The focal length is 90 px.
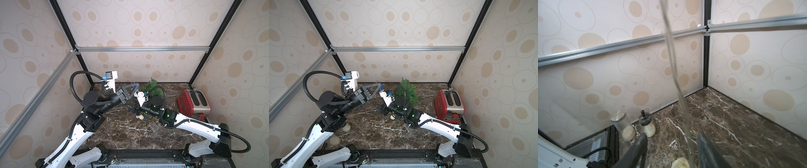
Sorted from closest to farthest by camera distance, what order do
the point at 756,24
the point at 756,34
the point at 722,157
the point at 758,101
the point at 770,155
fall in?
the point at 722,157 → the point at 770,155 → the point at 756,24 → the point at 756,34 → the point at 758,101

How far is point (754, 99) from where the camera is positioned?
54.4 centimetres

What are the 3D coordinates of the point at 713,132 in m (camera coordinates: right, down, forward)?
(0.204, 0.226, 0.465)

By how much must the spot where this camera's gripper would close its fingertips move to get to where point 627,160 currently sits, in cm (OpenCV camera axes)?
(-2.9, -0.5, -3.5)

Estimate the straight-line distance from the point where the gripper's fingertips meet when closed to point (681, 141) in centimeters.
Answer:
41.4

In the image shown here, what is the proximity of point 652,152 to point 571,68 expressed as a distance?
1.643 ft

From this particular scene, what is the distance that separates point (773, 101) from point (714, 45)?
441 mm

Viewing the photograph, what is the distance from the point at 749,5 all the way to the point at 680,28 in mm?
334

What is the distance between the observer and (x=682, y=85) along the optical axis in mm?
748

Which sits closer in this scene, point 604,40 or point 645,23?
point 604,40

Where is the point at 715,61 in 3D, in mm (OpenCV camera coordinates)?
(319, -157, 699)

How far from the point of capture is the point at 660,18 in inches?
19.92

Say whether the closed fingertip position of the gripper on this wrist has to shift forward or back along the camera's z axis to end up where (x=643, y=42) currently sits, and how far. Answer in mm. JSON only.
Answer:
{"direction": "forward", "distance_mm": 389}

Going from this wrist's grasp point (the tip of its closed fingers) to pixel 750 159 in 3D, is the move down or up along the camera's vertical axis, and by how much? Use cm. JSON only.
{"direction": "down", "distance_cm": 22.1}

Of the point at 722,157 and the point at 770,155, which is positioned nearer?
the point at 722,157

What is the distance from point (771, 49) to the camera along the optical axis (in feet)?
1.36

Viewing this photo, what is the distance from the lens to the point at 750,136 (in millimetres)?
424

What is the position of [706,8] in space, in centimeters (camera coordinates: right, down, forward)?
(21.6, -43.8, 59.1)

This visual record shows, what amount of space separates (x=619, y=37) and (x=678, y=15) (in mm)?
346

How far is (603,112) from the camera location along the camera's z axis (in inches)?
21.21

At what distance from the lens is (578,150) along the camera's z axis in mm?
487

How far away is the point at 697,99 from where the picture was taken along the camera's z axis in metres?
0.68

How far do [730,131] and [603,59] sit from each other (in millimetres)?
697

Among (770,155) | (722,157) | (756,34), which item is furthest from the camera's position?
(756,34)

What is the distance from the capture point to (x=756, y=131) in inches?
17.30

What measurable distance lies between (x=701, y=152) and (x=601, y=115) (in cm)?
65.2

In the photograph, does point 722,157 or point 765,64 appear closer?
point 722,157
